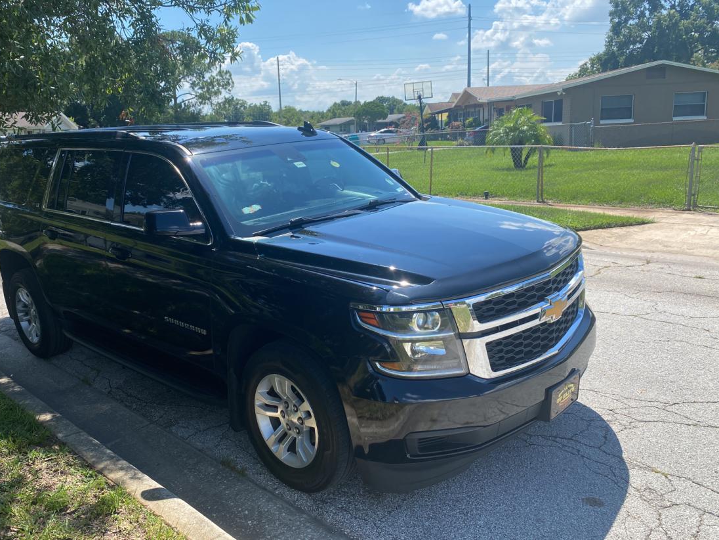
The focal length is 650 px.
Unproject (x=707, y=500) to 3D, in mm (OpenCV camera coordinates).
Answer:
(1782, 1179, 3386)

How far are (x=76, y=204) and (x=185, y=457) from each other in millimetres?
2163

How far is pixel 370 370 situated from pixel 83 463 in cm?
197

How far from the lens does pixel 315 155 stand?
476cm

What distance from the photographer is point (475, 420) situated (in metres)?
3.04

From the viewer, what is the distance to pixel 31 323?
19.4 ft

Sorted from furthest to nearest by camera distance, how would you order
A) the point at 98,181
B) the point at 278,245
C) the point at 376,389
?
the point at 98,181 > the point at 278,245 > the point at 376,389

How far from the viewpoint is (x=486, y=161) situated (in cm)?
2502

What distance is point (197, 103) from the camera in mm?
35795

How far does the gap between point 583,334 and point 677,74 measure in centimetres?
3213

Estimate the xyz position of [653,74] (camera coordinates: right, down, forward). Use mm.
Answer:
(13985, -9289, 31347)

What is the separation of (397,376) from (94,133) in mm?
3381

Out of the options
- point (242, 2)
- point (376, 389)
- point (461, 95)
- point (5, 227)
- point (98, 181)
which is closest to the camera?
point (376, 389)

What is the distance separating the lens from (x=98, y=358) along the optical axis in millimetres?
5914

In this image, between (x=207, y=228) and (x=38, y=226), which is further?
(x=38, y=226)

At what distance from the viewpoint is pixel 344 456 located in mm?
3224

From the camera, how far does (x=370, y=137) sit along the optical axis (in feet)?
178

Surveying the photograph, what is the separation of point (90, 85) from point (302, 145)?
400 centimetres

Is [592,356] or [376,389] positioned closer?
[376,389]

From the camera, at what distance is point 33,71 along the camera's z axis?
244 inches

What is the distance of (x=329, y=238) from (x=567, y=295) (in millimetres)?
1349

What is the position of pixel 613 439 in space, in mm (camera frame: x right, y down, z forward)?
(1562, 1043, 4043)
